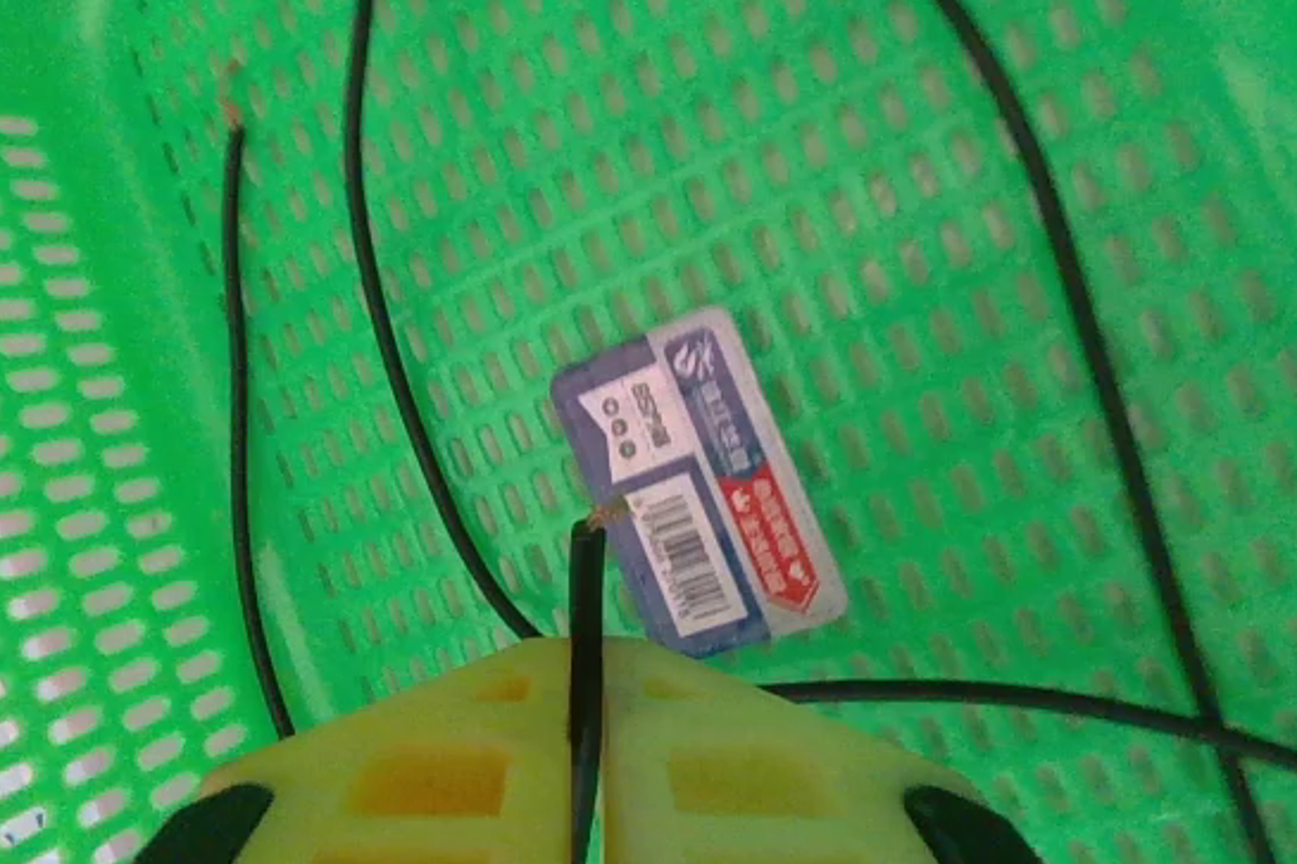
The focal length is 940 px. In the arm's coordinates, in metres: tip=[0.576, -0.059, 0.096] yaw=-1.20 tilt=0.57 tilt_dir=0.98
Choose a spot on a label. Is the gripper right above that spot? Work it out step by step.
Label: pixel (698, 472)
Going straight down, the gripper lands at: (723, 550)
Error right in the image ≈ -0.003 m
Error up in the image ≈ 0.013 m
Image right, in the arm's axes = (cos(yaw), sin(yaw)) = (cos(-1.20), sin(-1.20)) = (0.362, -0.932)
Image up, in the arm's axes = (-sin(yaw), cos(yaw)) = (0.932, 0.362)
Move = error right × image right + error up × image up = -0.003 × (0.362, -0.932) + 0.013 × (0.932, 0.362) = (0.011, 0.008) m
Goal = tip + move = (0.576, -0.059) + (0.011, 0.008) = (0.587, -0.051) m
Length of the move = √(0.011² + 0.008²) = 0.014 m
Lined up (within 0.02 m)? 0.014 < 0.02, so yes
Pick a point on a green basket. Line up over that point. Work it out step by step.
Green basket: pixel (1164, 20)
Going straight down, the gripper lands at: (723, 550)
Error right in the image ≈ 0.063 m
Error up in the image ≈ 0.080 m
Image right, in the arm's axes = (cos(yaw), sin(yaw)) = (cos(-1.20), sin(-1.20)) = (0.362, -0.932)
Image up, in the arm's axes = (-sin(yaw), cos(yaw)) = (0.932, 0.362)
Move = error right × image right + error up × image up = 0.063 × (0.362, -0.932) + 0.080 × (0.932, 0.362) = (0.097, -0.030) m
Goal = tip + move = (0.576, -0.059) + (0.097, -0.030) = (0.673, -0.089) m
Length of the move = √(0.097² + (-0.030)²) = 0.102 m
Lined up to begin with (within 0.02 m)? 0.102 ≥ 0.02, so no
